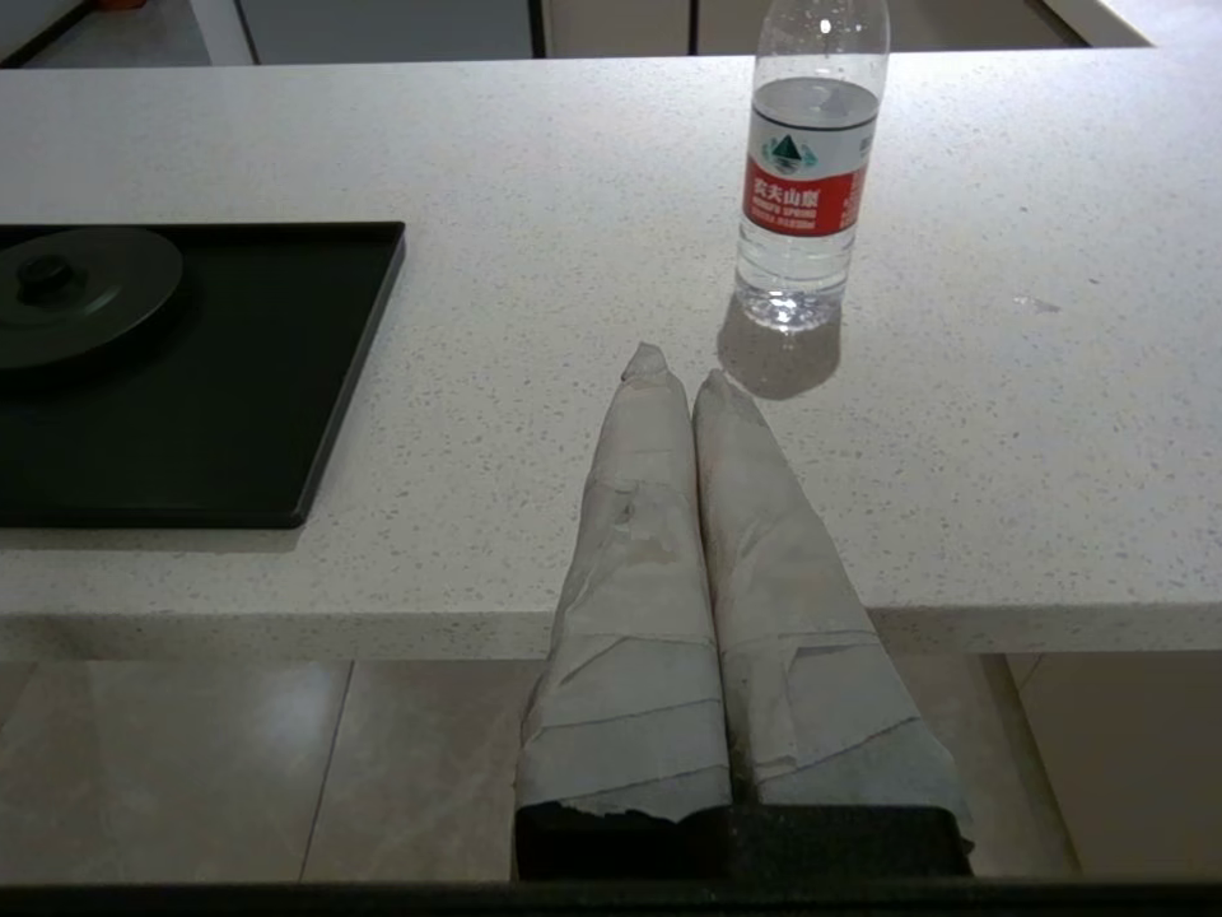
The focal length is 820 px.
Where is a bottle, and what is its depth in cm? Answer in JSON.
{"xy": [826, 36], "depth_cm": 35.9}
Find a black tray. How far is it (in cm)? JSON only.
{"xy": [176, 443], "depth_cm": 40.7}
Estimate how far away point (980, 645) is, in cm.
34.6
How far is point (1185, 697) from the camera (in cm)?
81.3
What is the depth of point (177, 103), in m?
0.69
